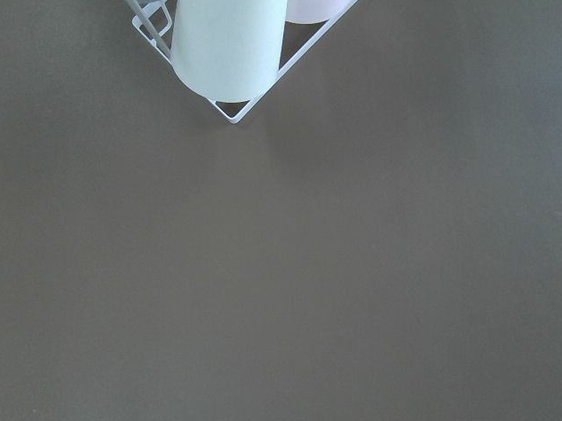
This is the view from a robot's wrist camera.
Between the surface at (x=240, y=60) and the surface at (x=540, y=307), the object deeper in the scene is the surface at (x=540, y=307).
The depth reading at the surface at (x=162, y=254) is 36.2 cm.
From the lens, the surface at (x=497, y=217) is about 35.4 cm away.
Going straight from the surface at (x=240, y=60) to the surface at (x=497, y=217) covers 25.4 cm.
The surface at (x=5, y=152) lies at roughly 37.4 cm from the camera.
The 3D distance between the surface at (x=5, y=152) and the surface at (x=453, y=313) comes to 42.1 cm.
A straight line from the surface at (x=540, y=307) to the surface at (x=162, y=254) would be 32.7 cm long.
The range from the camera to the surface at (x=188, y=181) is 36.4 cm.
